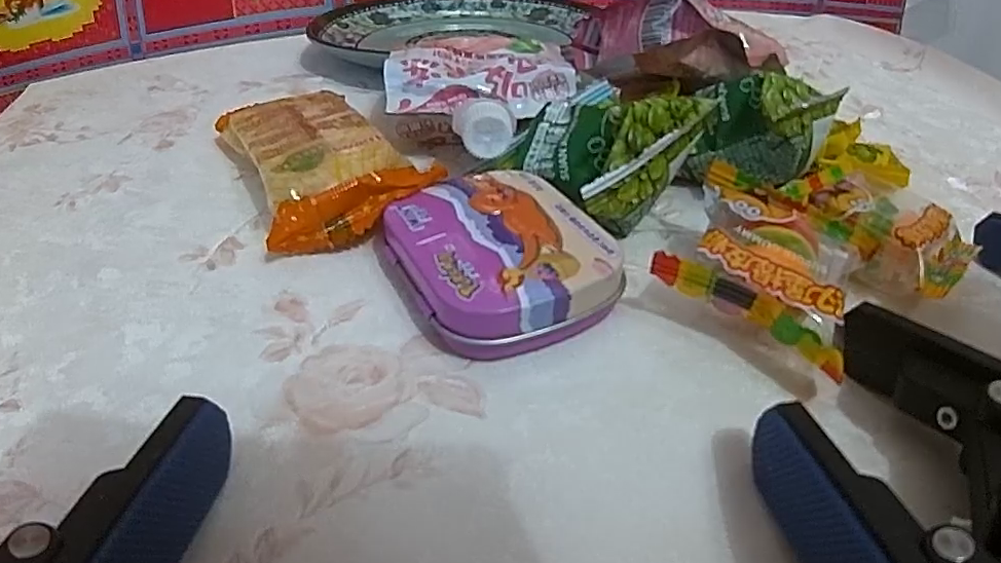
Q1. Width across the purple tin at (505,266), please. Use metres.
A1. roughly 0.050 metres

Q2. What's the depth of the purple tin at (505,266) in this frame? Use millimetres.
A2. roughly 139 millimetres

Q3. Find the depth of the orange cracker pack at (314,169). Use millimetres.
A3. roughly 169 millimetres

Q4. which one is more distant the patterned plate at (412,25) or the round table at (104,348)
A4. the patterned plate

